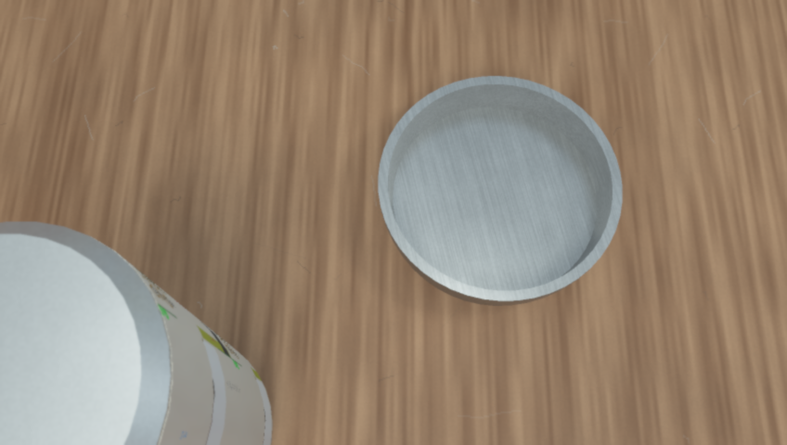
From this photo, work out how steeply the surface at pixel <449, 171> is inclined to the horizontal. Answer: 0 degrees.
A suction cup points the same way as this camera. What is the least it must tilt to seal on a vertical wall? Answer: 70 degrees.
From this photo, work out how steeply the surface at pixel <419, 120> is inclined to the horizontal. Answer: 84 degrees.
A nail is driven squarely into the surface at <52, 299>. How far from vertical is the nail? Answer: 0 degrees.
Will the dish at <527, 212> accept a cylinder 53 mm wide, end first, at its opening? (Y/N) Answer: Y.
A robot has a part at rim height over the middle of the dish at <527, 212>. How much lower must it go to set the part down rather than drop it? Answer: 14 mm.
